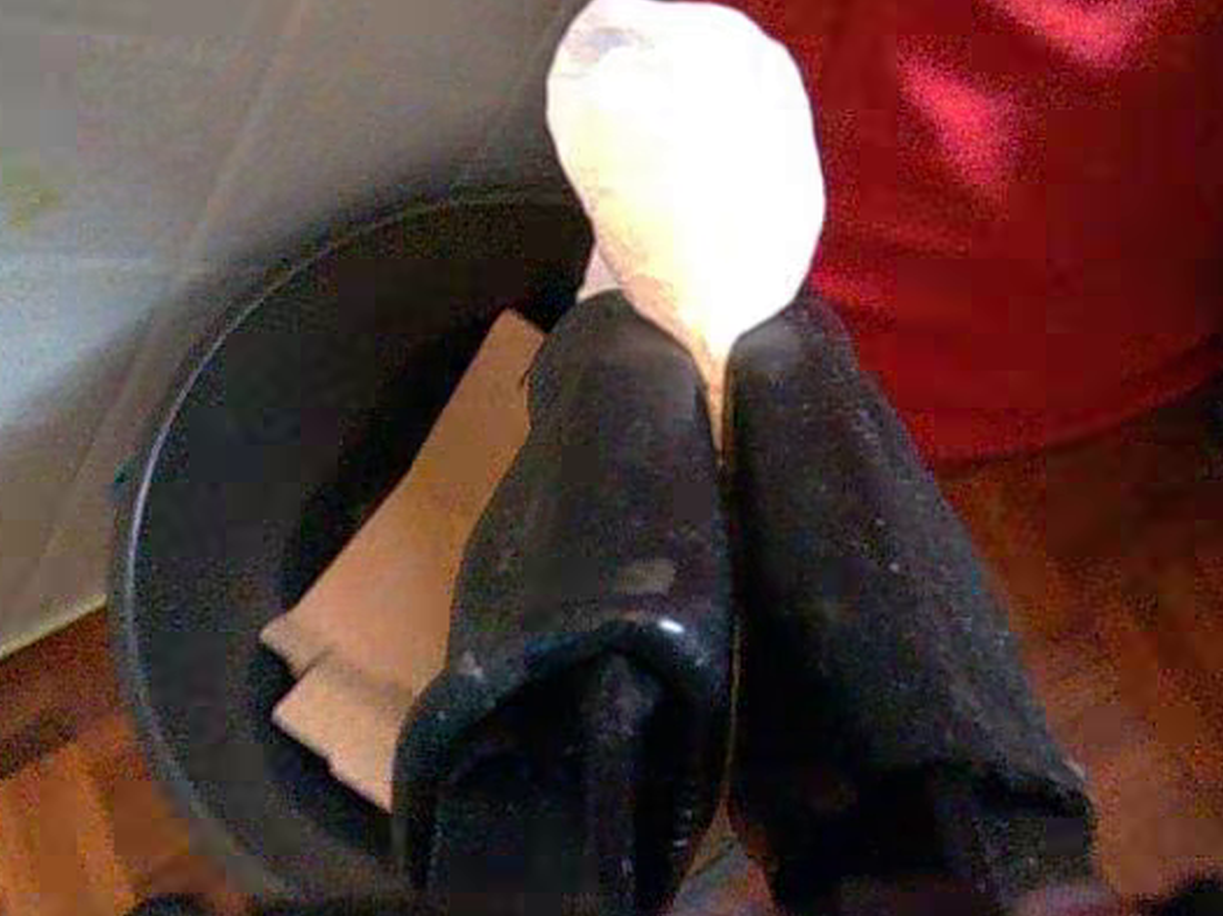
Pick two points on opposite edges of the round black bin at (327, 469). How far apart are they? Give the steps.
Physical span ≈ 24.3 cm
Endpoints: (213, 851), (406, 210)
Span in pixels = √((406 - 213)² + (851 - 210)²) = 669 px
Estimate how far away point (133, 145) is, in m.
0.309
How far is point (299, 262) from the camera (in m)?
0.369
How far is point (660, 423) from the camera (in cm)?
6.3
